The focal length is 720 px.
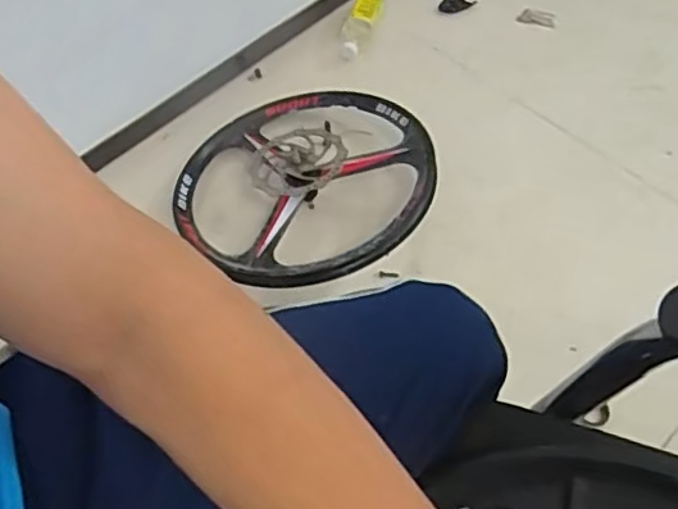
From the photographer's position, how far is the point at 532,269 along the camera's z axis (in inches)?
44.23

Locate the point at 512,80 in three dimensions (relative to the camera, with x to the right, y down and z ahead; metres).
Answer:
(0.329, -0.333, 1.364)

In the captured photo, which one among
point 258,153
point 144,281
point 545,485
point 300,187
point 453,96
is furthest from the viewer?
point 453,96

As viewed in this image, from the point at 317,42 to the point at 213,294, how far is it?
3.982 feet

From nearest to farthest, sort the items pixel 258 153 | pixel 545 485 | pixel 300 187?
1. pixel 545 485
2. pixel 300 187
3. pixel 258 153

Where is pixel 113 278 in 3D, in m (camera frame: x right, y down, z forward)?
(-0.080, 0.008, 0.256)

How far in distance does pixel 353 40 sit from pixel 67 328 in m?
1.173

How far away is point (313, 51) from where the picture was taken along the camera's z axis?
1407mm

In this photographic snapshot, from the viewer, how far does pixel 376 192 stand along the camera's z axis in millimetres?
1263

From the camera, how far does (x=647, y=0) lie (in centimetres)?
142.8

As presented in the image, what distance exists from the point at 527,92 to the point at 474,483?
995mm

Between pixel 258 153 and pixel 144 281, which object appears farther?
pixel 258 153

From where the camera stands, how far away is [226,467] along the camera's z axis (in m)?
0.288

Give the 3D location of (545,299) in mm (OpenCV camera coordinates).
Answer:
(302, 64, 1077)

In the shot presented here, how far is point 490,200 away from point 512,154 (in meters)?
0.141

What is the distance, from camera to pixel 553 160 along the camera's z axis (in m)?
1.275

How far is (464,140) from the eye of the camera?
52.84 inches

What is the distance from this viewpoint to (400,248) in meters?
1.064

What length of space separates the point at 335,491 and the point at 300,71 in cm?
119.7

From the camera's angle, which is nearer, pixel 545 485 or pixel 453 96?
pixel 545 485

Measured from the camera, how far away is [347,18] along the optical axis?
1.361 meters

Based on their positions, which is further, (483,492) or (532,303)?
(532,303)
